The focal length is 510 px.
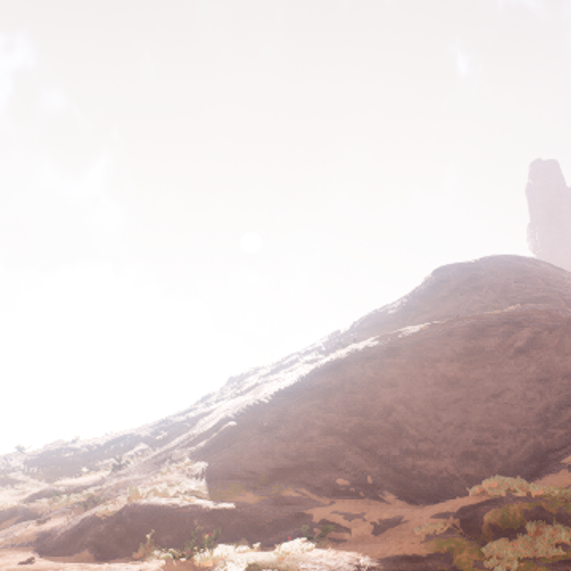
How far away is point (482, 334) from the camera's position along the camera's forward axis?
1841 centimetres

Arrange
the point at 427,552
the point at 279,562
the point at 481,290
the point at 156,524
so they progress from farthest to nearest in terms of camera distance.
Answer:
1. the point at 481,290
2. the point at 156,524
3. the point at 279,562
4. the point at 427,552

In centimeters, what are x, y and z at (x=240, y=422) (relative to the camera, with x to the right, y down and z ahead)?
(-150, 511, 1850)

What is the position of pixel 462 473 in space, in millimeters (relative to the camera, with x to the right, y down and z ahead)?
(5215, 5619, 13989)

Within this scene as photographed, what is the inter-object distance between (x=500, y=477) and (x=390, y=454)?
4.90 meters

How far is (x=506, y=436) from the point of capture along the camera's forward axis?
14.6m

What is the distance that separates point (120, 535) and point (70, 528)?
2.26 metres

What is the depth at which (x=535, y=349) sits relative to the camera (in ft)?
55.7

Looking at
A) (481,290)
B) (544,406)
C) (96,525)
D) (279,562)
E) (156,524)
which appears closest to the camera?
(279,562)

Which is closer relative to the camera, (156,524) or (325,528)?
(325,528)

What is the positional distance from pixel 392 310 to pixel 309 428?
826 inches

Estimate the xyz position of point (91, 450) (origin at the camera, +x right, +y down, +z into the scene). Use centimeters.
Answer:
(-1144, 1030, 3204)

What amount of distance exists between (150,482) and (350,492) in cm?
609

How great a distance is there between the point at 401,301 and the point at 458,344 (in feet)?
60.2

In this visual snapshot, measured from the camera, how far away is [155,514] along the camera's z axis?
12638mm

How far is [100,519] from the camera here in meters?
13.5

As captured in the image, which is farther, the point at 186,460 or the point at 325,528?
the point at 186,460

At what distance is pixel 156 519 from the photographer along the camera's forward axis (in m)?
12.5

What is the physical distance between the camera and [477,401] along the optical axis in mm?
16066

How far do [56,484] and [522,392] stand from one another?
61.6 ft

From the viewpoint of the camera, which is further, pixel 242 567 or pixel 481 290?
pixel 481 290

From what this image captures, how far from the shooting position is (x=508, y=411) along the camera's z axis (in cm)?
1537

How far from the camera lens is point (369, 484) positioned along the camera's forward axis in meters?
13.2
